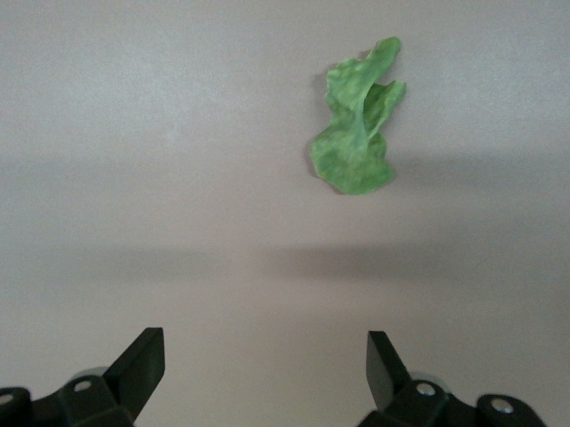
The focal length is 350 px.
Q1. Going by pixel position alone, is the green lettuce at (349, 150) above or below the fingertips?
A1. above

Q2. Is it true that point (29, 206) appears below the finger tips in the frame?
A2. no

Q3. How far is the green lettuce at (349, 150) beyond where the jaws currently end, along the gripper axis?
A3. about 118 millimeters

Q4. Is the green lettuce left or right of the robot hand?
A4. right

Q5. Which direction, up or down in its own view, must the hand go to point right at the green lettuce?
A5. up

